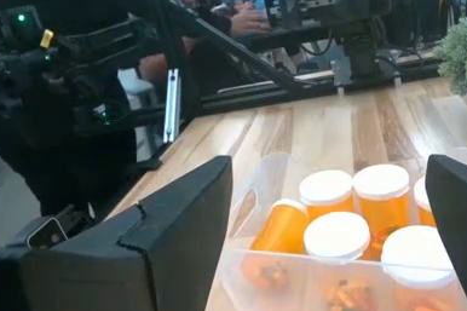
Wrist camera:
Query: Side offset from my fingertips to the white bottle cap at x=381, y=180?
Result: 6.2 cm to the right
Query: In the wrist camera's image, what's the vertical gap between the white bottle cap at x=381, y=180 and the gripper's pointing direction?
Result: 11.7 cm down
